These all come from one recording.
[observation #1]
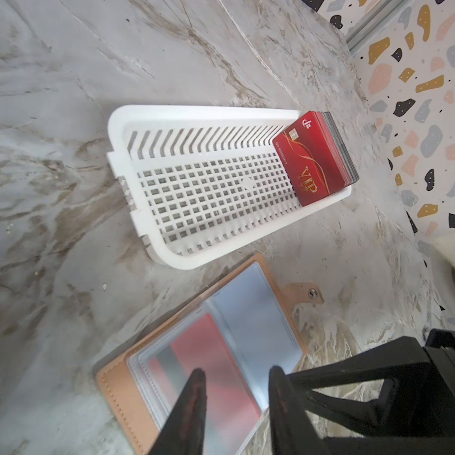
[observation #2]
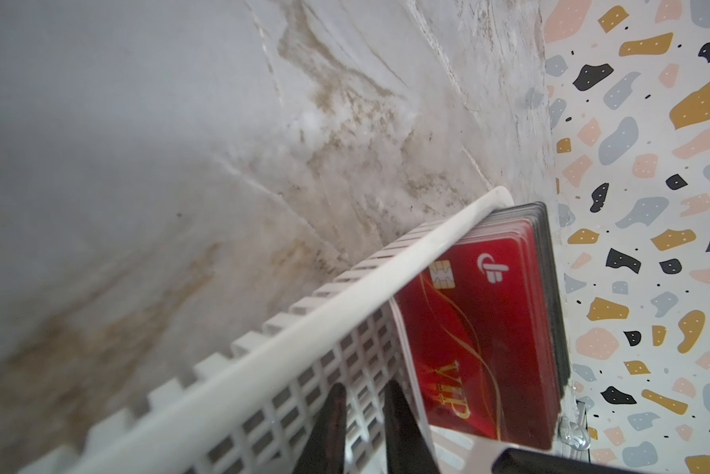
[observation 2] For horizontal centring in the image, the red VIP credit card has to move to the left.
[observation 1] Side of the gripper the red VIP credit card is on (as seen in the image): right
